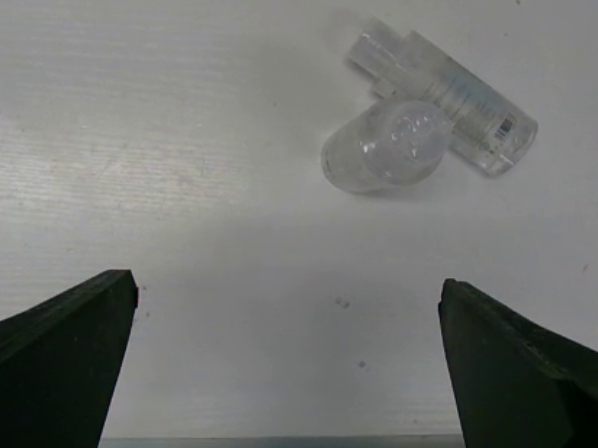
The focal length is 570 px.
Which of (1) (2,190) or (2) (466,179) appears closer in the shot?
(1) (2,190)

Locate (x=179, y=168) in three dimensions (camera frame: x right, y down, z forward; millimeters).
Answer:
(-69, -32, 331)

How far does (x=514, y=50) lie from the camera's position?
36.0 cm

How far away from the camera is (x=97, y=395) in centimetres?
12.7

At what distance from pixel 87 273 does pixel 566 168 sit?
0.995ft

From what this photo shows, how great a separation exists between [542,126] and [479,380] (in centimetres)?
28.9

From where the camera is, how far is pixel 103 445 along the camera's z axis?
0.332 metres

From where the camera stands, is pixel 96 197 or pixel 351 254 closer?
pixel 96 197

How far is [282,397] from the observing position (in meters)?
0.342

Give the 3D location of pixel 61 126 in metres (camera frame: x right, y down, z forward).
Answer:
(-0.134, -0.055, 0.321)

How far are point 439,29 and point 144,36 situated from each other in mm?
178

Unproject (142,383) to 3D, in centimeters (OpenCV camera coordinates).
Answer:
(-9.0, 9.2, 33.0)

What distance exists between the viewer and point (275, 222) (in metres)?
0.339

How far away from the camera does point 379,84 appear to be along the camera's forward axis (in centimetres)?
34.7

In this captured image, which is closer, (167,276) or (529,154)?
(167,276)

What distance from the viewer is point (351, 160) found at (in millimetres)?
271

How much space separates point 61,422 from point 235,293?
0.754 feet

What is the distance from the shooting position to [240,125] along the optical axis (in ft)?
1.102

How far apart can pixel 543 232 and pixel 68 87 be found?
0.991 feet

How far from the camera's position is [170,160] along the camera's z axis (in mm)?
330

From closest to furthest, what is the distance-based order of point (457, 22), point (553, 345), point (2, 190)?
point (553, 345), point (2, 190), point (457, 22)

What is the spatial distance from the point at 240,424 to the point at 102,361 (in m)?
0.228

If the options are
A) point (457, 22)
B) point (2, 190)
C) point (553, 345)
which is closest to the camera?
point (553, 345)
